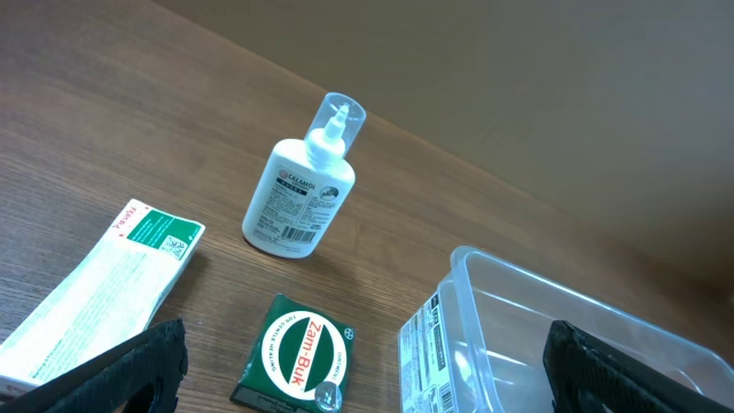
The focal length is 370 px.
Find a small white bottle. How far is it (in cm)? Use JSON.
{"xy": [306, 181], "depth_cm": 25.9}
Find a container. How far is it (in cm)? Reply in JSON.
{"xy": [498, 303], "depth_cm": 30.2}
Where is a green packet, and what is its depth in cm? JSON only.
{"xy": [302, 350], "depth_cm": 23.1}
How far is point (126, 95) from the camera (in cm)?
35.9
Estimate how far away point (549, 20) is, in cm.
52.7
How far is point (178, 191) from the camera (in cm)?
30.7
